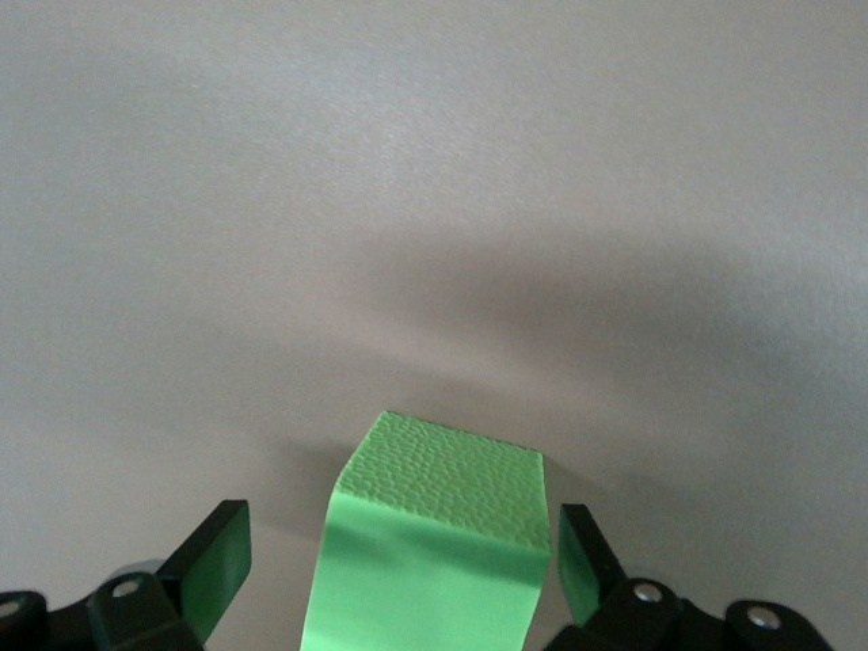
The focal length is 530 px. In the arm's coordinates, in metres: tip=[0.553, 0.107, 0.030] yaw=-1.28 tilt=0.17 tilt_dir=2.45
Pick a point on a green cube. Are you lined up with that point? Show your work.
Green cube: pixel (430, 543)
Going straight down, the gripper lands at: (405, 530)
Offset right in the image ≈ 0.014 m
Offset up in the image ≈ 0.018 m (measured in the arm's xy plane; from this camera angle, the point appears below the landing spot)
Image right, in the arm's axes = (cos(yaw), sin(yaw)) = (cos(-1.28), sin(-1.28)) = (0.287, -0.958)
Image up, in the arm's axes = (-sin(yaw), cos(yaw)) = (0.958, 0.287)
Move = offset right · image right + offset up · image up = 0.014 · (0.287, -0.958) + 0.018 · (0.958, 0.287) = (0.021, -0.008) m
New position = tip + move = (0.553, 0.107) + (0.021, -0.008) = (0.574, 0.099) m
Length of the move = √(0.021² + (-0.008)²) = 0.022 m
Lined up (within 0.02 m)? 0.022 ≥ 0.02, so no
